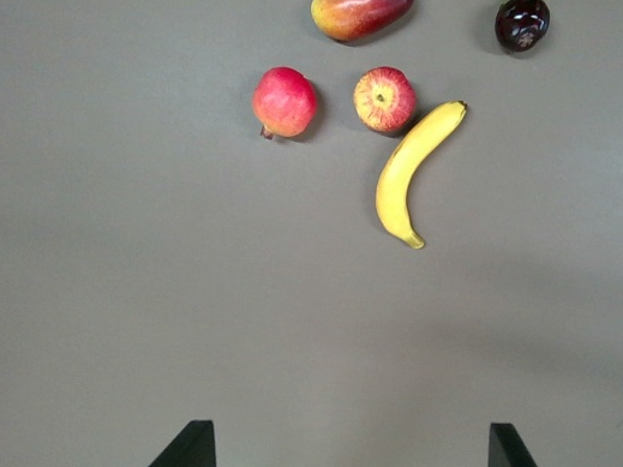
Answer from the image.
Please work out how wide the apple at (383,96) is. I need it in m. Digits only. 0.073
